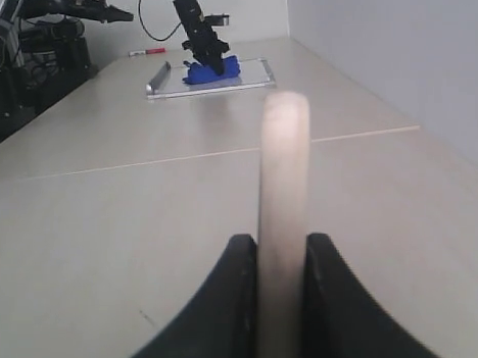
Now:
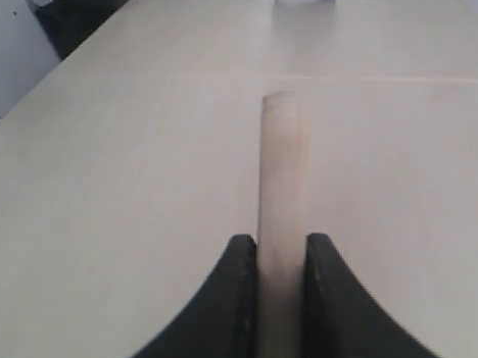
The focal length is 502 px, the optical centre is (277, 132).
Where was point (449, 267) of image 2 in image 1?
hidden
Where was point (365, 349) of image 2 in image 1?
on the gripper
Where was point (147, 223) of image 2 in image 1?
[23, 306]
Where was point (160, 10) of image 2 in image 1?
[62, 125]
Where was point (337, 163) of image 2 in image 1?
[238, 216]
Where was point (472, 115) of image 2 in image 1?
[367, 157]
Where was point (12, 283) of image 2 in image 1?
out of view
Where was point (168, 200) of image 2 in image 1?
[50, 280]
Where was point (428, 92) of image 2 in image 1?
[326, 146]
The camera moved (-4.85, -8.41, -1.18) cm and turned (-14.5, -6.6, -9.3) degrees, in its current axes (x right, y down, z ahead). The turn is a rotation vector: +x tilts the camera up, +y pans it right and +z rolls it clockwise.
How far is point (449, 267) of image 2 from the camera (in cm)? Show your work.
Match in image 1: hidden, so can't triangulate
Depth ~ 42.0 cm
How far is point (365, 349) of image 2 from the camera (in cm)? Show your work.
Match in image 1: it moves with the camera, so can't triangulate
Depth ~ 7.3 cm
